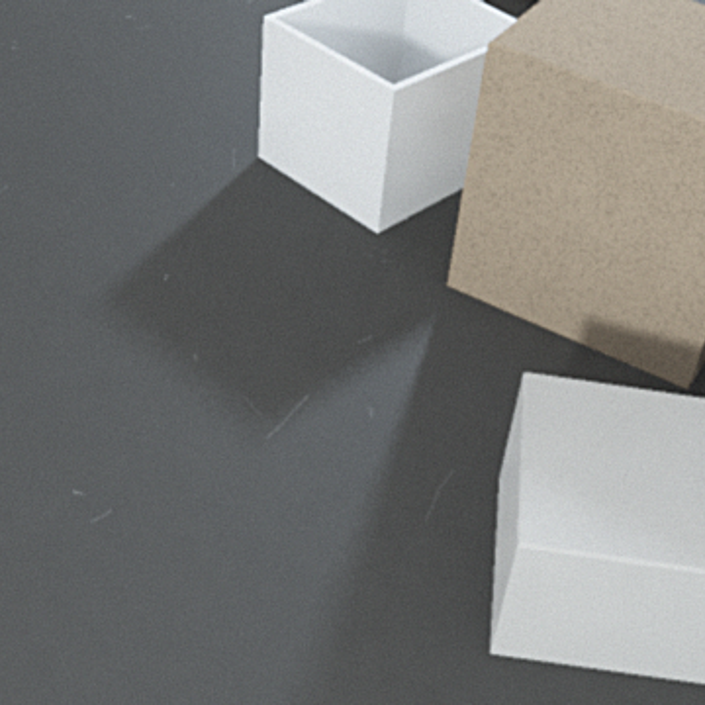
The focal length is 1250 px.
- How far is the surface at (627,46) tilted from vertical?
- 90°.
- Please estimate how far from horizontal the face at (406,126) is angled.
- 90°.
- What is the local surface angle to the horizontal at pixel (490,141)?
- 90°.
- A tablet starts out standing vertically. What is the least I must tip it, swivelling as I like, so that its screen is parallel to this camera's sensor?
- 41°.
